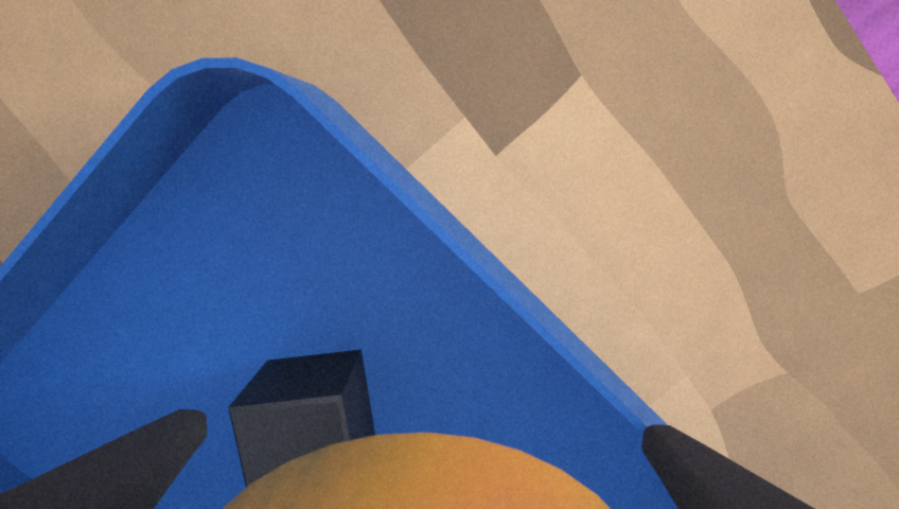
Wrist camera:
The side offset from the fingertips to the block works out to 3.2 centimeters left.
Relative to the jaws, the side-to-side position of the spot at <558, 133> is 3.8 centimeters right.
To aim the arm at the spot at <385, 148>, jog it 1.2 centimeters left and 6.6 centimeters up.
In the photo, the spot at <781, 401> is found to the right of the gripper.
